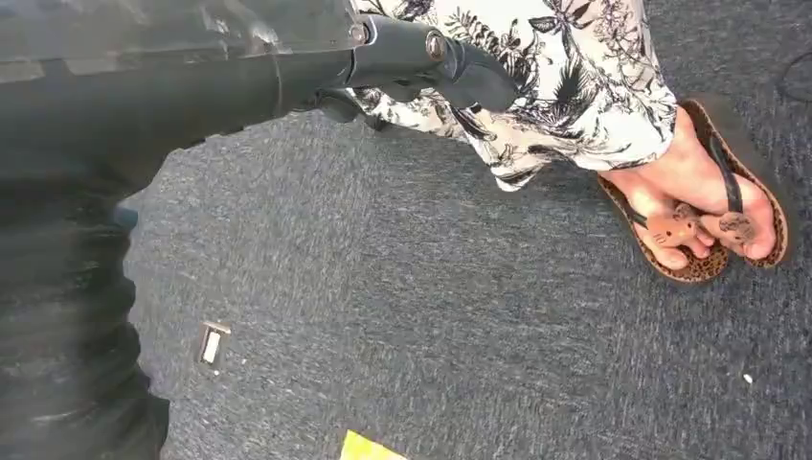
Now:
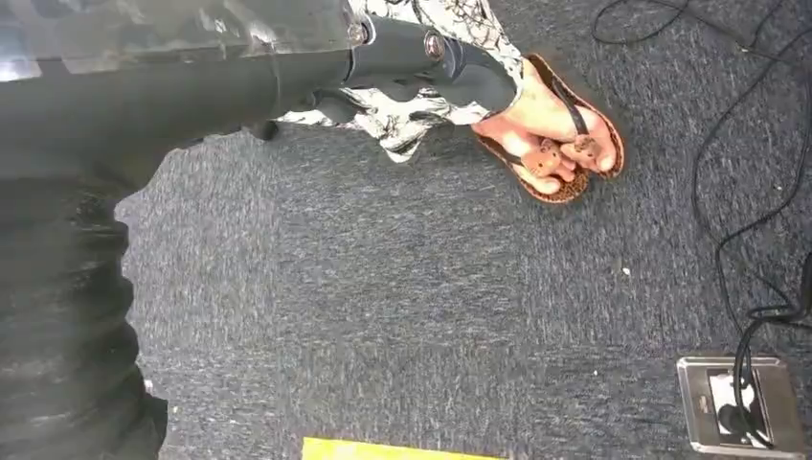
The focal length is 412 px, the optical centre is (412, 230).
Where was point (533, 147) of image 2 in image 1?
[665, 209]
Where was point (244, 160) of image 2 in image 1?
[352, 145]
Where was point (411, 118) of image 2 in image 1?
[529, 150]
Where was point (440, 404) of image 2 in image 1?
[489, 449]
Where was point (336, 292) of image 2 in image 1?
[410, 300]
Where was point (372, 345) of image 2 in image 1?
[433, 364]
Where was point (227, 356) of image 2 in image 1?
[297, 328]
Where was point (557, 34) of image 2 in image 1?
[728, 77]
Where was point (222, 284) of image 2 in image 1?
[307, 259]
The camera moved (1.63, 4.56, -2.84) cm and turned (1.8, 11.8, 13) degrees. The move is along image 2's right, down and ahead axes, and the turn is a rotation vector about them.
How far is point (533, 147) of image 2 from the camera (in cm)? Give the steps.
In image 1: (665, 209)
Lens distortion: small
Without the rotation = (665, 209) rotated by (-1.8, -11.8, -13) degrees = (552, 181)
Disparity in y = 181 - 147 = 34 px
Pixels from centre = 181 - 230 = -49 px
Depth = (focal length · move down - pixels from centre · move ahead) / disparity = (412 · 4.56 - (-49) · (-2.84)) / 34 = (1878.72 - 139.16) / 34 = 1739.56 / 34 = 51.2 cm
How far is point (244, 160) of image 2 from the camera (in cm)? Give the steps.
In image 1: (352, 145)
Lens distortion: small
Without the rotation = (352, 145) rotated by (-1.8, -11.8, -13) degrees = (245, 180)
Disparity in y = 180 - 160 = 20 px
Pixels from centre = 180 - 230 = -50 px
Depth = (focal length · move down - pixels from centre · move ahead) / disparity = (412 · 4.56 - (-50) · (-2.84)) / 20 = (1878.72 - 142) / 20 = 1736.72 / 20 = 86.8 cm
